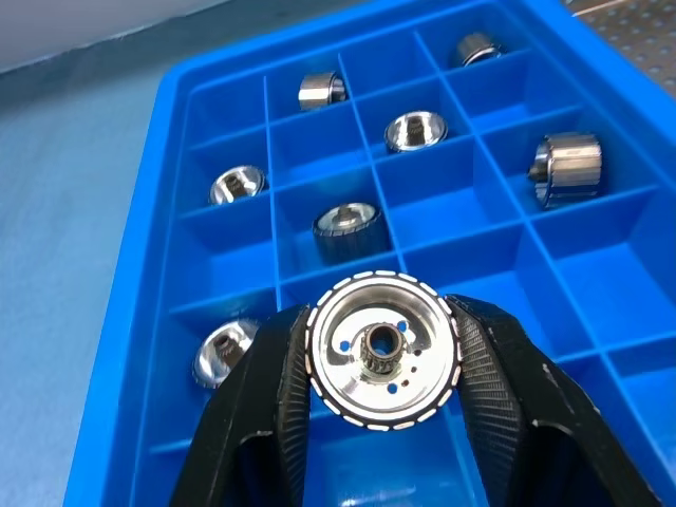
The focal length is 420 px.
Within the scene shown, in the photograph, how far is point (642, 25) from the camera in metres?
0.283

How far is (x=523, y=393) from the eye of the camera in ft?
0.217

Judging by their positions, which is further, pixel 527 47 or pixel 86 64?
pixel 86 64

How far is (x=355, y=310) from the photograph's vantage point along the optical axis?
4.05 inches

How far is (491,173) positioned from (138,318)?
159 millimetres

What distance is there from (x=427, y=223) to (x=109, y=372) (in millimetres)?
155

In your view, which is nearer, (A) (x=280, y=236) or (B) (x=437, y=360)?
(B) (x=437, y=360)

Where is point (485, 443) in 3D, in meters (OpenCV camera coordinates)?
(0.027, 0.036, 0.079)

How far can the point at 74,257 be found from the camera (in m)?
0.274

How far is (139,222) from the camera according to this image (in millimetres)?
181

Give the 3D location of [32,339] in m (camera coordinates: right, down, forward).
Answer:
(-0.182, 0.049, 0.244)

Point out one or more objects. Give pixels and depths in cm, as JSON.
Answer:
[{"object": "shiny silver metal roller", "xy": [381, 363], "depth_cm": 9.3}]

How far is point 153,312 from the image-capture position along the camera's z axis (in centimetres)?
16.3

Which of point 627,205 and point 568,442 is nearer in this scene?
point 568,442

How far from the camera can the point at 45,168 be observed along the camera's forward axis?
344mm

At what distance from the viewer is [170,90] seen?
0.240m

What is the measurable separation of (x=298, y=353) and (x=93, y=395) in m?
0.089

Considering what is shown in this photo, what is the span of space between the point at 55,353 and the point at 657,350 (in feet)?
0.925
